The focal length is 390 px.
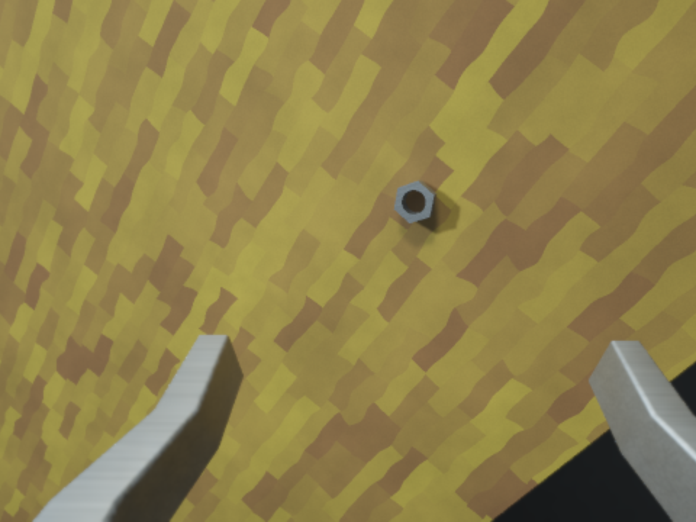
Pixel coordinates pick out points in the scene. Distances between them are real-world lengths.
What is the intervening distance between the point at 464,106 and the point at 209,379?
16.5cm

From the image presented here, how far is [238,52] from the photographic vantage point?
0.737ft

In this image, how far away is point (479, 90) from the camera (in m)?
0.183

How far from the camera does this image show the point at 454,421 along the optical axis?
0.227m

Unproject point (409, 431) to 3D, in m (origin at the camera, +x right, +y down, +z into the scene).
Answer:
(0.040, 0.106, 0.240)

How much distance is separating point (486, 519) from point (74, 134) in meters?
0.365

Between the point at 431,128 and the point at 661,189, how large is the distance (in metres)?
0.111

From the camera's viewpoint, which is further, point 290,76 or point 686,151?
point 290,76

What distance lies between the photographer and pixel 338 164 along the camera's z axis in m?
0.218

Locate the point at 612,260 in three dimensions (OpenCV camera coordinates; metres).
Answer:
(0.130, 0.000, 0.177)

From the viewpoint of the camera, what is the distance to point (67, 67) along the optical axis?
0.270m

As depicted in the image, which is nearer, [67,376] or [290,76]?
[290,76]

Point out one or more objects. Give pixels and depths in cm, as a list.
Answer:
- nut [406, 209]: 20.3 cm

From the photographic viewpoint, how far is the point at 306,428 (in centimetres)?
26.9

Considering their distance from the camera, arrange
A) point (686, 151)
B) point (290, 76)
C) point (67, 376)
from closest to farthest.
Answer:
point (686, 151) → point (290, 76) → point (67, 376)

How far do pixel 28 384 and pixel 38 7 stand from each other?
0.291 metres

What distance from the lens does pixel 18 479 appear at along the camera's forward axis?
0.405m

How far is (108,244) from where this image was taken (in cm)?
29.4
